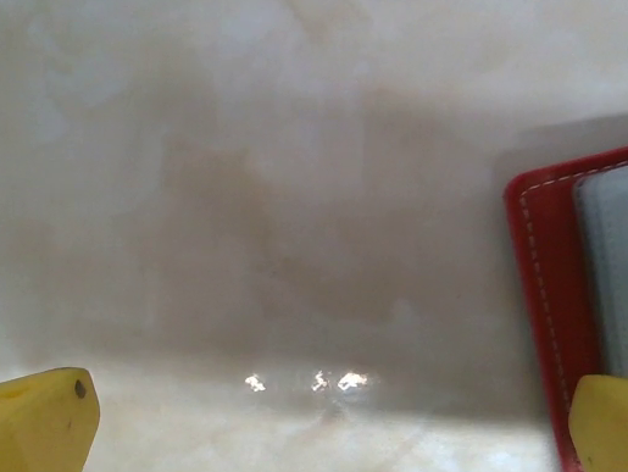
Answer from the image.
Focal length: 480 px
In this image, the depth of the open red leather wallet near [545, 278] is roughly 105 millimeters.
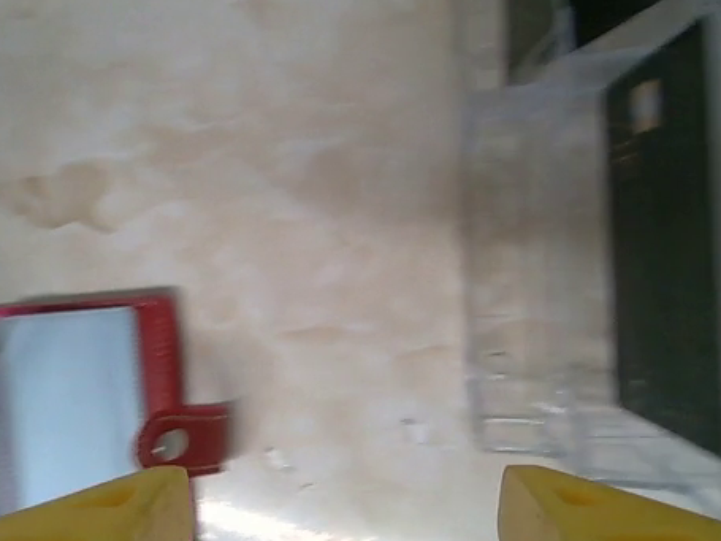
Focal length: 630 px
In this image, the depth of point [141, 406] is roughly 225 millimeters.
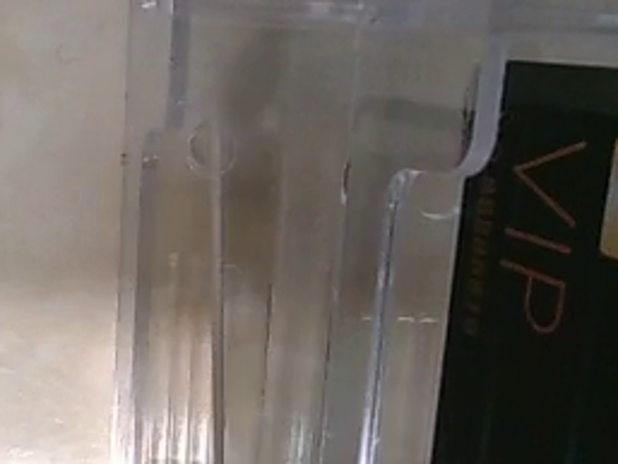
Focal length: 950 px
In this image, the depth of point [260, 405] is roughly 137 millimeters.
